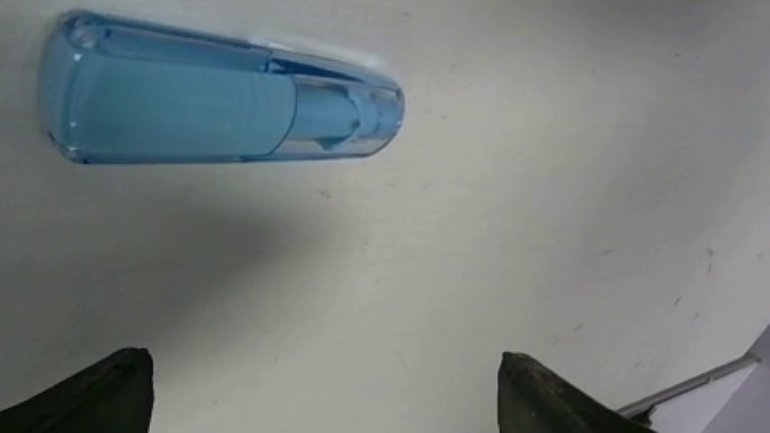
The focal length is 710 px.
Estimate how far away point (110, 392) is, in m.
0.124
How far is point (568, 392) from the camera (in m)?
0.116
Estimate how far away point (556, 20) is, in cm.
20.2
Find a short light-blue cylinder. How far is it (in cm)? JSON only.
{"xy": [217, 114], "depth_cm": 14.4}
